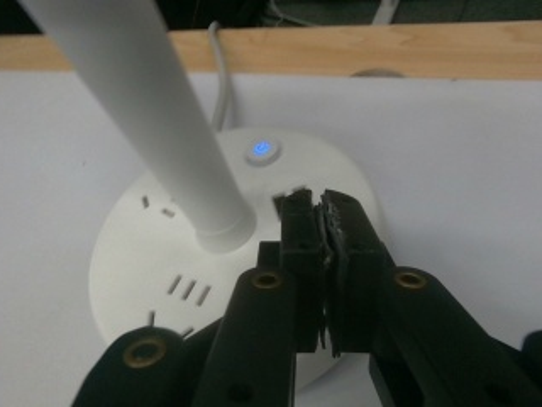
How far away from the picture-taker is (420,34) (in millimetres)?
284

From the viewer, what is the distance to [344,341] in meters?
0.08

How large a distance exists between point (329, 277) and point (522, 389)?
0.04 metres

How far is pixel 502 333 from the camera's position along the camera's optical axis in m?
0.13

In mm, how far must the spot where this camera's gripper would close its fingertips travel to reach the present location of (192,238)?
54

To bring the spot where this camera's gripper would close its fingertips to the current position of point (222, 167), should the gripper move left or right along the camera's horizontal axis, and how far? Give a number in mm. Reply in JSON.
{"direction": "left", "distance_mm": 27}

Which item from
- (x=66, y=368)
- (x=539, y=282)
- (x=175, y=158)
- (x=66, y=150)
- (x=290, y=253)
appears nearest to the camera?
(x=290, y=253)

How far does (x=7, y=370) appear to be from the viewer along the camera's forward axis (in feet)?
0.53

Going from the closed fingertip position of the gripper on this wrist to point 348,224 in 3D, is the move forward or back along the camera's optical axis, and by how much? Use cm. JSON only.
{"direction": "back", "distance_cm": 2.8}

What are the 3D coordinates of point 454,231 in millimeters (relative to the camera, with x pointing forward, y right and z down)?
(154, 78, 12)

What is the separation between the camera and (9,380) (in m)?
0.16

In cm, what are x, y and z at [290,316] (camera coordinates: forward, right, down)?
(6.2, 0.3, 1.9)

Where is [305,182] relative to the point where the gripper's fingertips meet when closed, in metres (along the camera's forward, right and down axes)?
(0.039, 0.002, -0.015)

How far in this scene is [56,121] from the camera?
278 mm

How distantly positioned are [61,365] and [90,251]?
56 millimetres

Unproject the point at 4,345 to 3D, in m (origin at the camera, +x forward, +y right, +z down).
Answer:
(0.169, -0.121, 0.064)

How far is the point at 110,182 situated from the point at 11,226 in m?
0.06

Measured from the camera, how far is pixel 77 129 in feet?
0.87

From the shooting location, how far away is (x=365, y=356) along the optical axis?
13.2 cm

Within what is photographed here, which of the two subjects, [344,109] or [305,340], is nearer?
[305,340]

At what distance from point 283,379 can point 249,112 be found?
0.20 metres

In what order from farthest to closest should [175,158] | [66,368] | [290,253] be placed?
1. [66,368]
2. [175,158]
3. [290,253]

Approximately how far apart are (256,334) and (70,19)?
0.227 ft

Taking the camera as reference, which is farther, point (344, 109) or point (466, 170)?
point (344, 109)

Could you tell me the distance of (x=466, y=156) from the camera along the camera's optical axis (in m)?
0.18

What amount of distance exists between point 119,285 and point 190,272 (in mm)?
28
